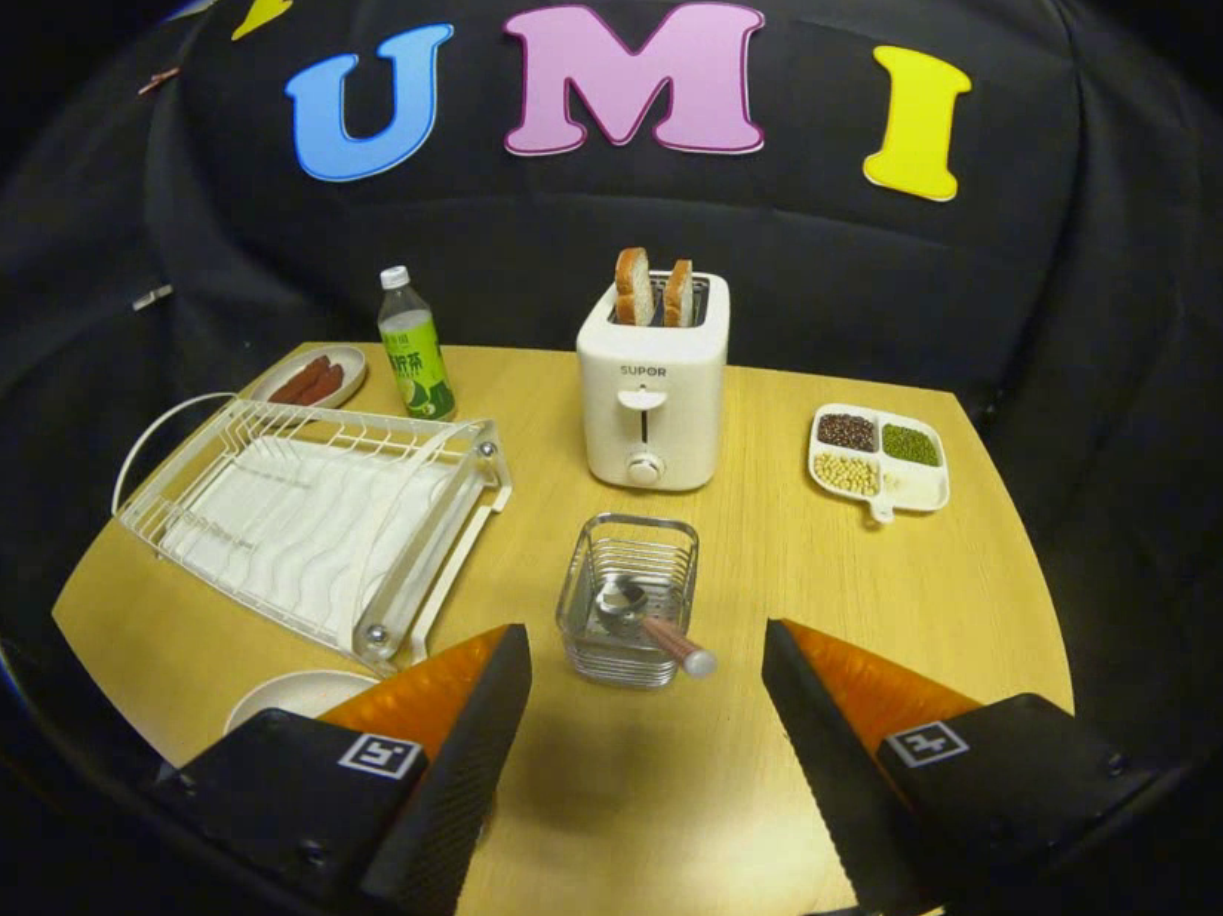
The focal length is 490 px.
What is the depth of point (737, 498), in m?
0.428
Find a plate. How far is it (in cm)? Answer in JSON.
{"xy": [301, 692], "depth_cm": 23.6}
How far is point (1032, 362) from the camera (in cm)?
66.1
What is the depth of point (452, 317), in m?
0.716
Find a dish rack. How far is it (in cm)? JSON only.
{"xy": [315, 507], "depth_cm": 40.6}
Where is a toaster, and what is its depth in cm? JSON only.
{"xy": [651, 366], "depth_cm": 35.5}
